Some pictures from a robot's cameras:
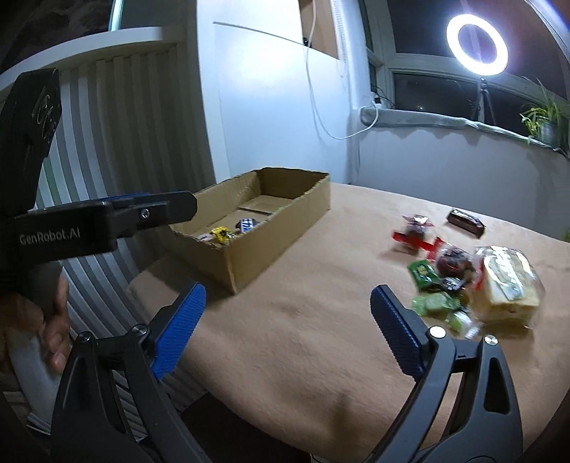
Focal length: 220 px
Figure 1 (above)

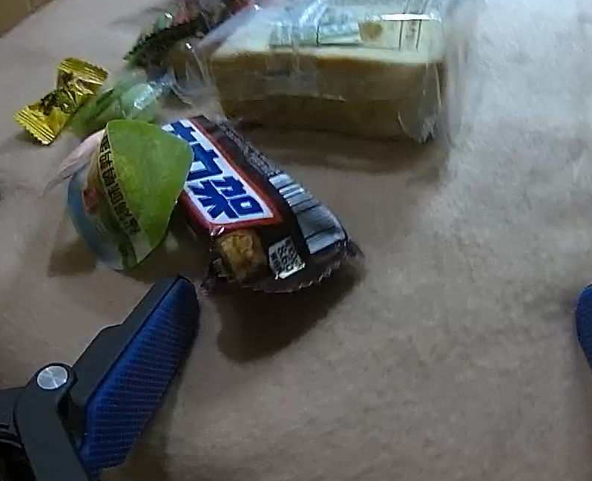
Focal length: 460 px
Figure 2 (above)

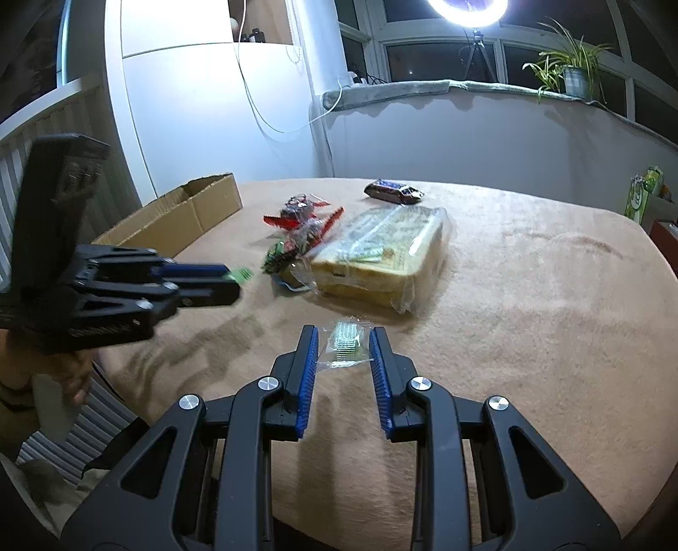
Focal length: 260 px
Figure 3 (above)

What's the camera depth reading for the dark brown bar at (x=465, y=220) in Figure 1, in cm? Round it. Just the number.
27
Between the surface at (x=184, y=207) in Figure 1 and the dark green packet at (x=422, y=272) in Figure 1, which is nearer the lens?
surface at (x=184, y=207) in Figure 1
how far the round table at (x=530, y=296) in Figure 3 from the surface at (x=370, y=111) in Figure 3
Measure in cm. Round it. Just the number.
75
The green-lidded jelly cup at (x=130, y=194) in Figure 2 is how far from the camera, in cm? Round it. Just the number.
12
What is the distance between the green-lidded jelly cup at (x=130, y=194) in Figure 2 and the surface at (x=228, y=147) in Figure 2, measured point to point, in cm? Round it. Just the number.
3
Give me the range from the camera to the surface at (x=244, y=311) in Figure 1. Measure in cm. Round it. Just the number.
20
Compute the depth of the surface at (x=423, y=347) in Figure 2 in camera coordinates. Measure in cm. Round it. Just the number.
10
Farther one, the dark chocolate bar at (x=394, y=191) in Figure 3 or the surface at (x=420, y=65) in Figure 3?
surface at (x=420, y=65) in Figure 3
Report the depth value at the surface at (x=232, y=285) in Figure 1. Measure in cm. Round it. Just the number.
21
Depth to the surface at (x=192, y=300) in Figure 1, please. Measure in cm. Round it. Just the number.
9
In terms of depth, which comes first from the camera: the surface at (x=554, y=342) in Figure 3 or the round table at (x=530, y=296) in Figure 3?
surface at (x=554, y=342) in Figure 3
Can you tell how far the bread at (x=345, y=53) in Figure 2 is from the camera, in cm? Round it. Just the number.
13
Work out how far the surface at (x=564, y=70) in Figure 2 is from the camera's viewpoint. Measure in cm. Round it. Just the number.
17
